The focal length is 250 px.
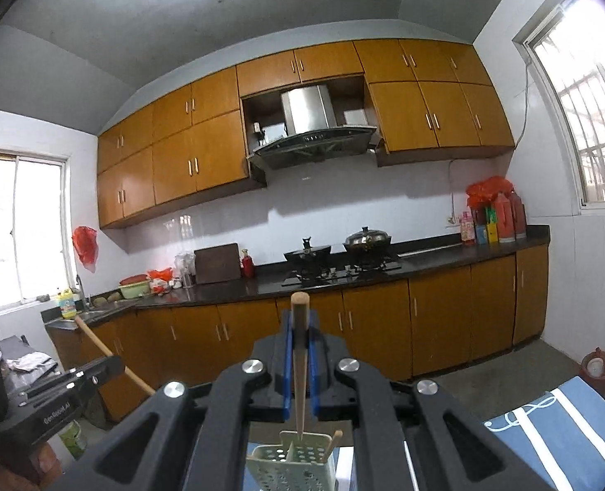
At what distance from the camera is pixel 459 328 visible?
1.30m

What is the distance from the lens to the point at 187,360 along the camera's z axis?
5.148ft

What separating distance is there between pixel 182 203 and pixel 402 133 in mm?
1767

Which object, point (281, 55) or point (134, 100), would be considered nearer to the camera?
point (281, 55)

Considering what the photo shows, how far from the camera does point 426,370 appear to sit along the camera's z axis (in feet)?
4.43

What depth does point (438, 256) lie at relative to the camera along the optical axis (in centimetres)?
153.7

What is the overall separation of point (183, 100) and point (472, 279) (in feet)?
8.06

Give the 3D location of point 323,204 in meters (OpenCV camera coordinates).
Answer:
(0.167, -0.323, 1.953)

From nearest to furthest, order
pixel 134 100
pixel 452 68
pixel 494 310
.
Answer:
1. pixel 494 310
2. pixel 452 68
3. pixel 134 100

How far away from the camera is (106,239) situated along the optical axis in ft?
6.48

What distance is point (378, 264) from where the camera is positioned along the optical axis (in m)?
1.58

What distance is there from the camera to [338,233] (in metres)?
1.95

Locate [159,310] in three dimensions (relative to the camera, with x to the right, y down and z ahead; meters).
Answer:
(-1.024, 0.457, 1.565)

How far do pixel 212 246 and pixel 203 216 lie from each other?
0.28 metres

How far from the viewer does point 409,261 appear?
1524 millimetres

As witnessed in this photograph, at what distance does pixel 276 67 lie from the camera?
155.2 centimetres

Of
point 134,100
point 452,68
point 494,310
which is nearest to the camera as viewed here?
point 494,310

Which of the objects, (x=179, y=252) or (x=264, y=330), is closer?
(x=264, y=330)

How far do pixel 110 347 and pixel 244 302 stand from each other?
3.439ft

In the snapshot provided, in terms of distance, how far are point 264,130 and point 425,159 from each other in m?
1.32

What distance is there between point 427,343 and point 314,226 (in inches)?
46.52

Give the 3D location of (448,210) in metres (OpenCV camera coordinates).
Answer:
(1.185, -0.292, 1.806)

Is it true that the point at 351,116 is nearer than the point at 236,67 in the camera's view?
No
